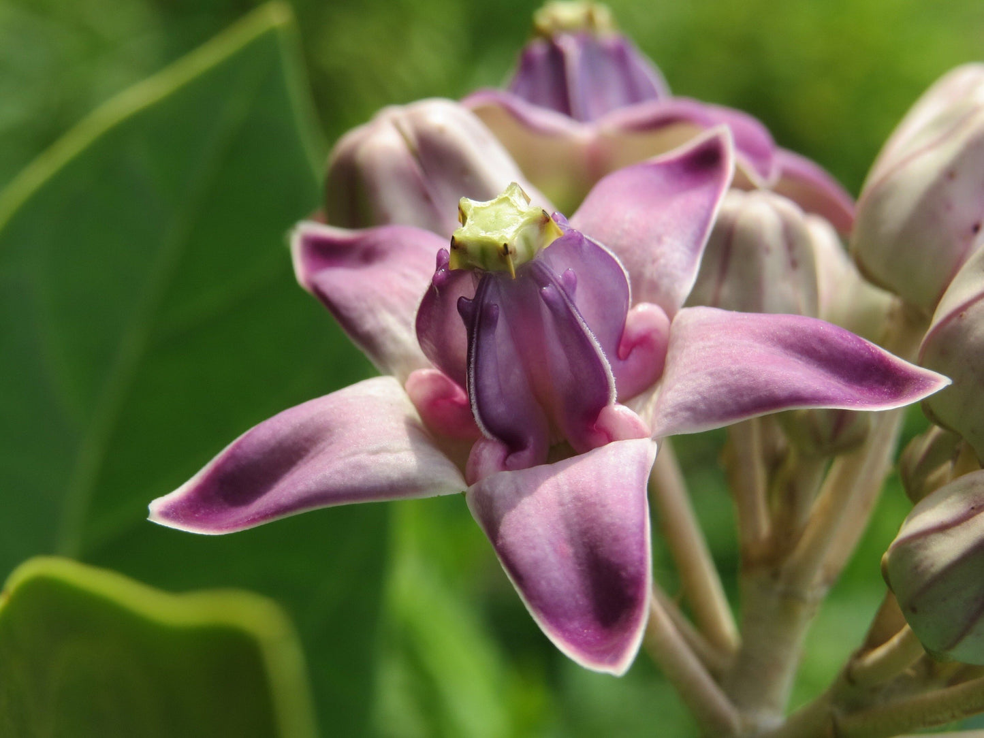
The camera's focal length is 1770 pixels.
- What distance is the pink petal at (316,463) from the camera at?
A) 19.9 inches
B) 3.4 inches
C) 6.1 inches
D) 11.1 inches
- B)
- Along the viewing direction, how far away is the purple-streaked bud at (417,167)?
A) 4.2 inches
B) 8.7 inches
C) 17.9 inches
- A)
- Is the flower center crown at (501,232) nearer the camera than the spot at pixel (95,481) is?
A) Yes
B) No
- A)
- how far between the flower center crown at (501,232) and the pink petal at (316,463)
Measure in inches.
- 0.6 inches.
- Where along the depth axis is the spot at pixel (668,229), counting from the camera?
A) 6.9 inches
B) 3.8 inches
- B)
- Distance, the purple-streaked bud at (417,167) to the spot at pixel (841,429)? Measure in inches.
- 1.2 inches.
